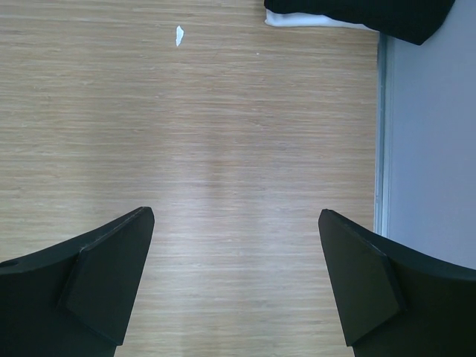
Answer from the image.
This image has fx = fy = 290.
Right now, the black t-shirt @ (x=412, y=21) is 39.7 cm from the gripper tips.
Relative to the jaws, the side-to-side position of the small white scrap @ (x=181, y=33) is 8.3 cm left.
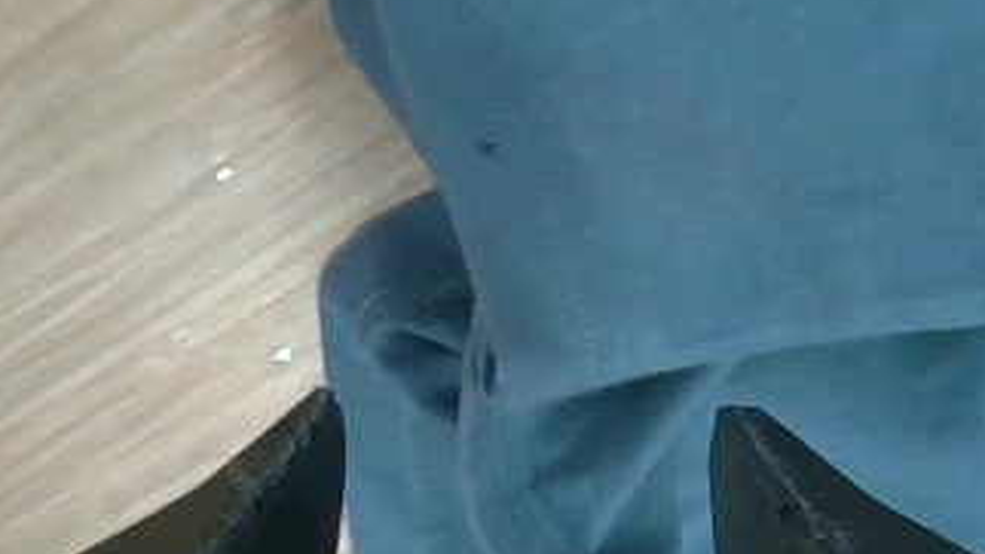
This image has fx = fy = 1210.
Right now, the blue-grey cloth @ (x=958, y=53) is 11.0 cm from the gripper tips.
